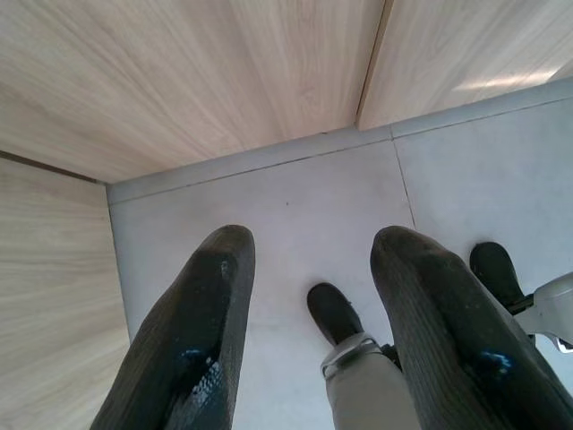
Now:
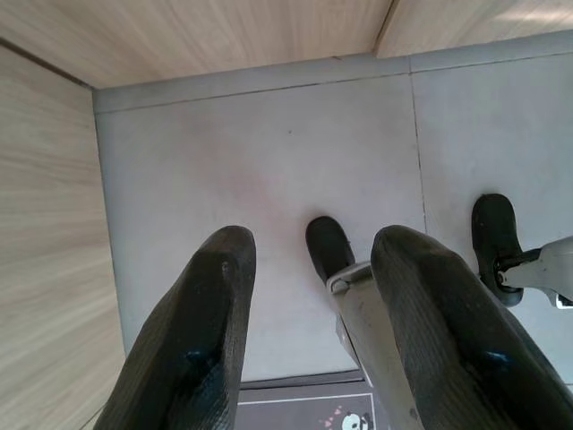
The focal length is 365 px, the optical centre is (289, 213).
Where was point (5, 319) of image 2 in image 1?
[31, 417]
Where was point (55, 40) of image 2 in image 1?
[73, 154]
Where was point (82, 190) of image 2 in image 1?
[100, 278]
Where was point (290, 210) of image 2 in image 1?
[295, 277]
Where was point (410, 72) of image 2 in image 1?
[392, 137]
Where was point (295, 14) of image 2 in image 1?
[278, 109]
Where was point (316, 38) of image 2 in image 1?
[301, 122]
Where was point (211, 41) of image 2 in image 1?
[207, 137]
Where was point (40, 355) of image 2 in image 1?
out of view
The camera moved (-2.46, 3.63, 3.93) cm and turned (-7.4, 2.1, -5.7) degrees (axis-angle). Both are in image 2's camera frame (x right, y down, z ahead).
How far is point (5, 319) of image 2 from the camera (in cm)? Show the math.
Same point in image 1: (31, 417)
Lens distortion: small
Corrected for the turn = (31, 417) rotated by (7.4, -2.1, 5.7) degrees = (10, 338)
Shift in y = 338 - 319 = 19 px
Pixels from centre = 338 - 213 = 125 px
Depth = (focal length * move down - pixels from centre * move ahead) / shift = (365 * 3.63 - 125 * 3.93) / 19 = (1324.95 - 491.25) / 19 = 833.7 / 19 = 43.9 cm
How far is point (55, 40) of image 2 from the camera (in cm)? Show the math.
Same point in image 1: (73, 154)
Lens distortion: small
Corrected for the turn = (73, 154) rotated by (7.4, -2.1, 5.7) degrees = (56, 79)
Shift in y = 79 - 40 = 39 px
Pixels from centre = 79 - 213 = -134 px
Depth = (focal length * move down - pixels from centre * move ahead) / shift = (365 * 3.63 - (-134) * 3.93) / 39 = (1324.95 - (-526.62)) / 39 = 1851.57 / 39 = 47.5 cm
